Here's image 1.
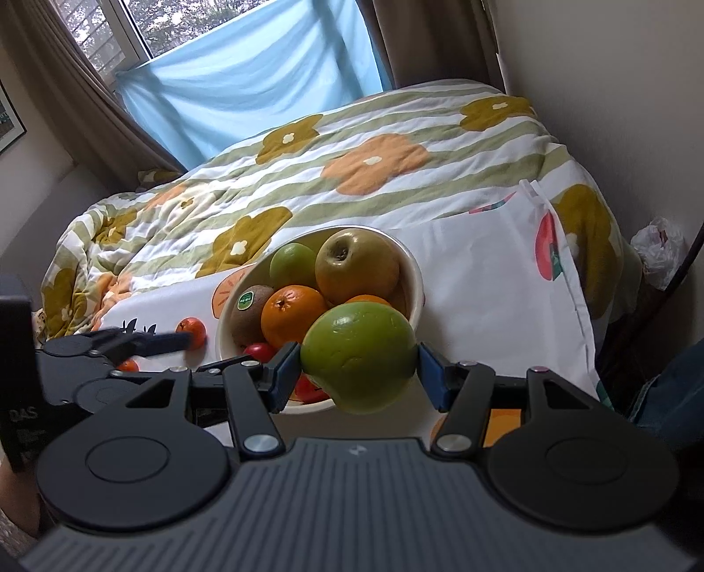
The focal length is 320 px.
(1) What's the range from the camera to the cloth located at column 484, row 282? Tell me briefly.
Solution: Close to 27.7 centimeters.
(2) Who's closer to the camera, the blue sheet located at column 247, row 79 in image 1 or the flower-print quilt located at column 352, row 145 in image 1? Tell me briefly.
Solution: It's the flower-print quilt.
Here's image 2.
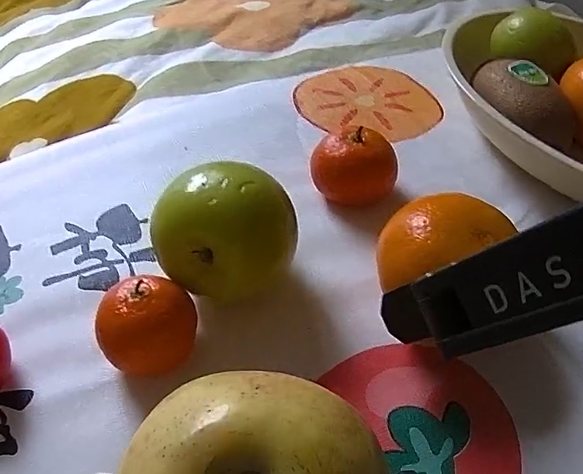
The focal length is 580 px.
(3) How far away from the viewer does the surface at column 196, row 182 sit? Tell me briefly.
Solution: 20.6 centimeters.
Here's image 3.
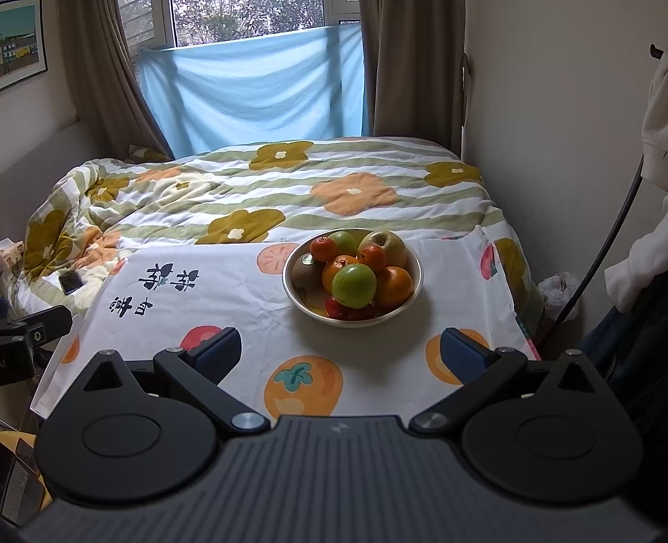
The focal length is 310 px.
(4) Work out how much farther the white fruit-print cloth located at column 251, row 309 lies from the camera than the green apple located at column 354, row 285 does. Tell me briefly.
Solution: About 6.9 centimeters further away.
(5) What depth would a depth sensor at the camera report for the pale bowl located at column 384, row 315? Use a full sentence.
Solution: The pale bowl located at column 384, row 315 sits about 37.0 centimeters away.
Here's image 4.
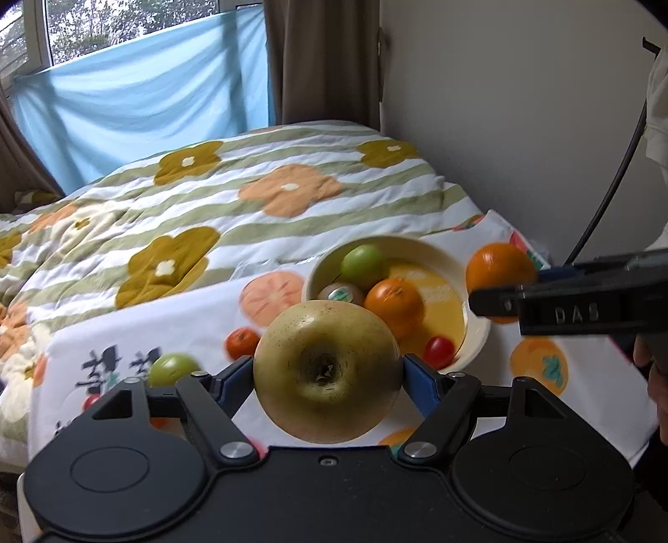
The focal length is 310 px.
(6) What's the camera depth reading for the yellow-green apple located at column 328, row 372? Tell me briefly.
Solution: Roughly 12.2 centimeters.
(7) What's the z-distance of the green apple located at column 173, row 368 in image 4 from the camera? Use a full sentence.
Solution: The camera is 24.4 centimeters from the green apple located at column 173, row 368 in image 4.
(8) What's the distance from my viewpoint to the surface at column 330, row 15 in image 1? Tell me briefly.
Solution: Depth: 113.8 centimeters.
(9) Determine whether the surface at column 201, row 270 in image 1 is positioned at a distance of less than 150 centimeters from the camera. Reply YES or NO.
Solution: YES.
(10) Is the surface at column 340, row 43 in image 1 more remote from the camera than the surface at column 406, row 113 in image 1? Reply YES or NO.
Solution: YES.
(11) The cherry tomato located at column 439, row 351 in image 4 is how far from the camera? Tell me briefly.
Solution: Close to 27.4 centimeters.
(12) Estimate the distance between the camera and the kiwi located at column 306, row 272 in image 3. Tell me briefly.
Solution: It's roughly 43.2 centimeters from the lens.
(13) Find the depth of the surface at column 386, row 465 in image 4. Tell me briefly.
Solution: Depth: 5.8 centimeters.
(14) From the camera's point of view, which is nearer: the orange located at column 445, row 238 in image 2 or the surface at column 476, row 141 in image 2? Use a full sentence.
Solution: The closer one is the orange located at column 445, row 238 in image 2.
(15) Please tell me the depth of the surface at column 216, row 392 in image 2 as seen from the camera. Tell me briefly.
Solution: 12.5 centimeters from the camera.
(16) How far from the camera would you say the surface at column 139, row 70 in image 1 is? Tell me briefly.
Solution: Roughly 117.5 centimeters.
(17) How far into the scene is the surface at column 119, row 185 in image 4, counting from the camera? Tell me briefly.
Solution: Around 92.9 centimeters.
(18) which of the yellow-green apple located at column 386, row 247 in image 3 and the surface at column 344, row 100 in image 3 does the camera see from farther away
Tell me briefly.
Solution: The surface at column 344, row 100 in image 3 is deeper.
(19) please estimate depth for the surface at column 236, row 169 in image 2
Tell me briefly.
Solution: It's 21.2 centimeters away.
